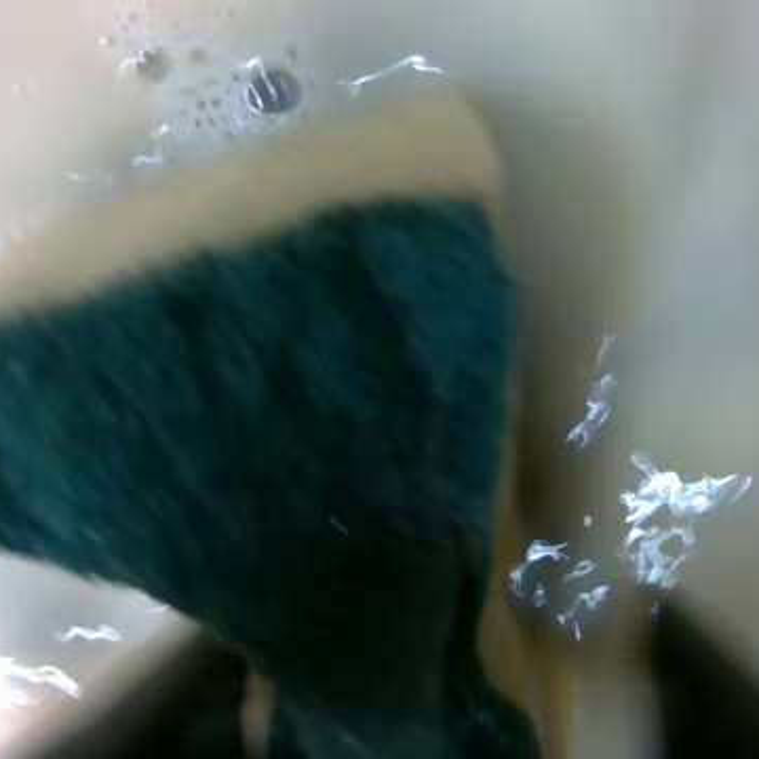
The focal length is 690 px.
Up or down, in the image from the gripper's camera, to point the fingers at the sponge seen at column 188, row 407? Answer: up
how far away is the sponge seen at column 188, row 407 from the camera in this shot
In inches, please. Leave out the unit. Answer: 3.2
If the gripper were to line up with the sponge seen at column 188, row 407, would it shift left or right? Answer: left
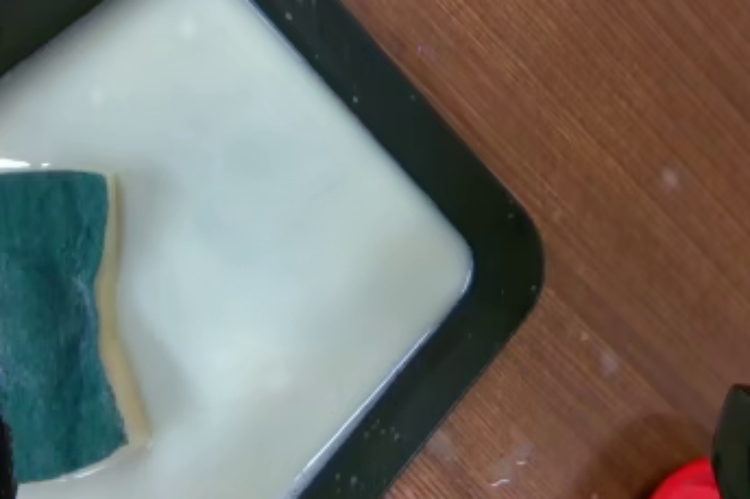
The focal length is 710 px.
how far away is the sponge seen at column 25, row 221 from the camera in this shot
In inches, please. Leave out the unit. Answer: 8.0
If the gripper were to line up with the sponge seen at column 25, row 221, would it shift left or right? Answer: left
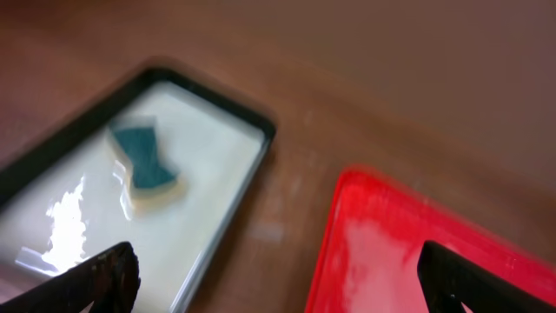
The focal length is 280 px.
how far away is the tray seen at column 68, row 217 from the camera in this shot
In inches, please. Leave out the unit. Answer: 9.9
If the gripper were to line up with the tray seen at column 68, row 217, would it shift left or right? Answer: left
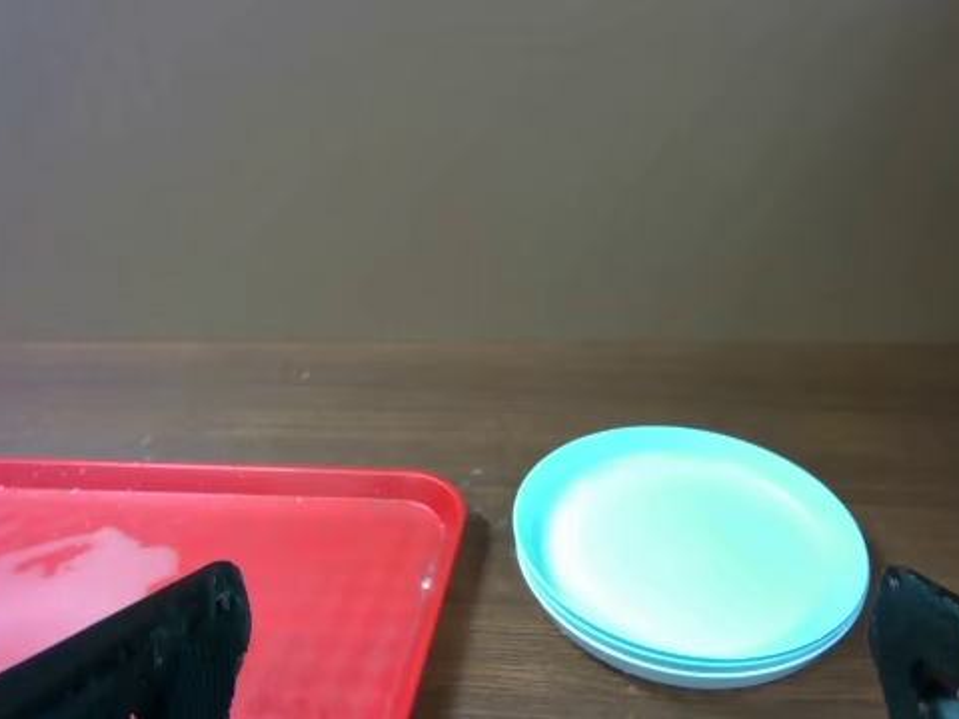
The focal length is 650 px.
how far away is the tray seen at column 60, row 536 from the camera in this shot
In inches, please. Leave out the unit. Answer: 15.0
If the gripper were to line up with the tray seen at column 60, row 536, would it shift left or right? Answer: left
